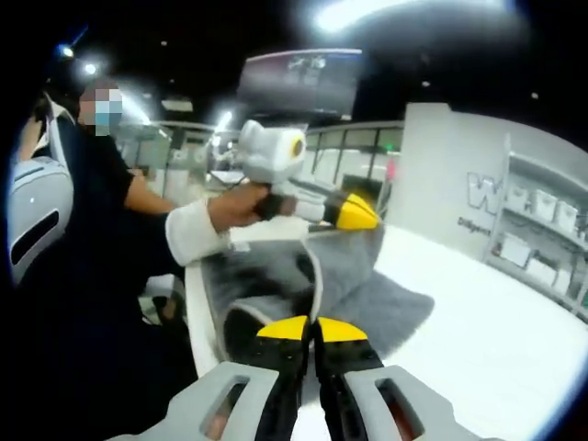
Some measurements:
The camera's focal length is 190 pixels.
Verify: point (228, 162) has smaller depth from the camera than point (175, 240). Answer yes or no.
no

Which is further off, point (383, 78) or point (405, 286)?
point (383, 78)

In this picture, how far from the camera is point (424, 345)?
19.1 centimeters

Depth-wise, which is further back, point (447, 150) or point (234, 214)?
point (447, 150)

